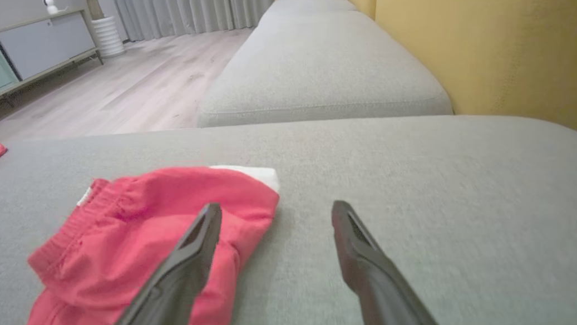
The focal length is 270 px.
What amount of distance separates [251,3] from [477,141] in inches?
142.09

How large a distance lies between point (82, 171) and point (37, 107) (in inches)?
84.98

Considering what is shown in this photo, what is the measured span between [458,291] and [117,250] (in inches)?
9.14

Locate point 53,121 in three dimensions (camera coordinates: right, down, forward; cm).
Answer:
(-143.3, -25.8, 158.5)

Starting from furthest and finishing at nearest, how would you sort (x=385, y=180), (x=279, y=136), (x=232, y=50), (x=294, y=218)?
(x=232, y=50) → (x=279, y=136) → (x=385, y=180) → (x=294, y=218)

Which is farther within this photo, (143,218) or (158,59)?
(158,59)

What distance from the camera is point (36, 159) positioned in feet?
1.300

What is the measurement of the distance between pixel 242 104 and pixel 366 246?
53.9 centimetres

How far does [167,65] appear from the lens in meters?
2.358

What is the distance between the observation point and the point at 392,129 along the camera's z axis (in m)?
0.377

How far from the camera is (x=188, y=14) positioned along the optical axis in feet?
11.325

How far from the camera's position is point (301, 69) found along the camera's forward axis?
664 millimetres

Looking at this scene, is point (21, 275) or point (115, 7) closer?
point (21, 275)

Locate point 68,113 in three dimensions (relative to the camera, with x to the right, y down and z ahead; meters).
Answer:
(-1.385, -0.311, 1.655)

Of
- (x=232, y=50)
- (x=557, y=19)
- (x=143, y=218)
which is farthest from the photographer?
(x=232, y=50)

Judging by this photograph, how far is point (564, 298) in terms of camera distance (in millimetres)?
176

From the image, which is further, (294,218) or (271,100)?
(271,100)

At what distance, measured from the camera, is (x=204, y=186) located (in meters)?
0.213

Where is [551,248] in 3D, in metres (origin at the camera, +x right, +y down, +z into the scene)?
(0.203, 0.066, 0.209)

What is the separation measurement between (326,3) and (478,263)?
5.878ft

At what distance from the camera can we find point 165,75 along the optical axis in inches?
82.96

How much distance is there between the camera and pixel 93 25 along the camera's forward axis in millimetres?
2670

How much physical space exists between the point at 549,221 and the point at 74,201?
464mm
